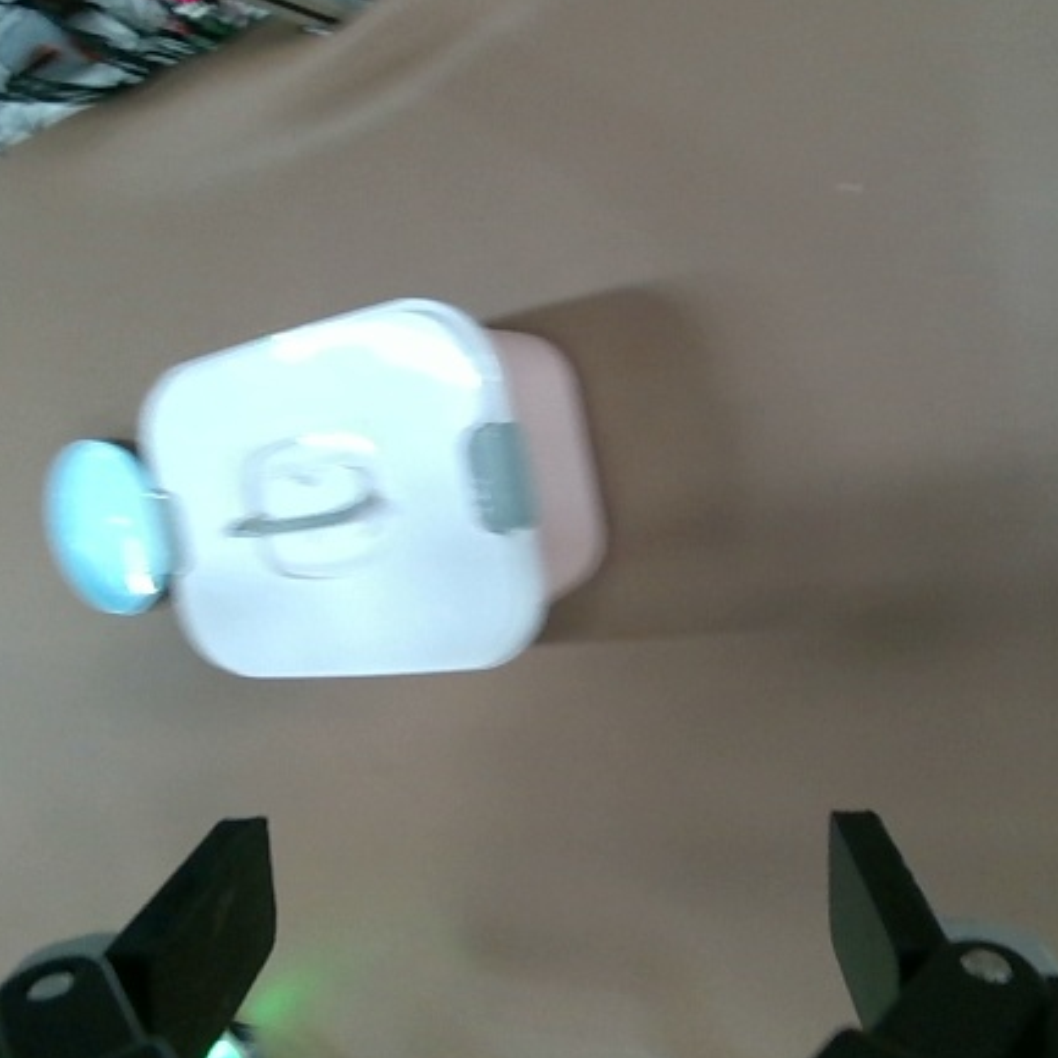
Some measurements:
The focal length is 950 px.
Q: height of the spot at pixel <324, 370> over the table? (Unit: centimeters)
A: 15.2 cm
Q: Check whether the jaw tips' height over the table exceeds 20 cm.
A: yes
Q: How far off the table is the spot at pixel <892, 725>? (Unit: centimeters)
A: 0.0 cm
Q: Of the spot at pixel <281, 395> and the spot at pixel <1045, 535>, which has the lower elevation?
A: the spot at pixel <1045, 535>
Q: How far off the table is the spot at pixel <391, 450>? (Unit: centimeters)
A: 15.2 cm
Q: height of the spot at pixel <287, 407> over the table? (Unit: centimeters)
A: 15.2 cm
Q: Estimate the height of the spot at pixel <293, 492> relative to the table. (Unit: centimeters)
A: 15.3 cm
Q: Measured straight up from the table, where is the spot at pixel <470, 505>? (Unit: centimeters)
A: 15.4 cm
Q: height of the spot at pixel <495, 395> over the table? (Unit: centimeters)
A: 14.9 cm
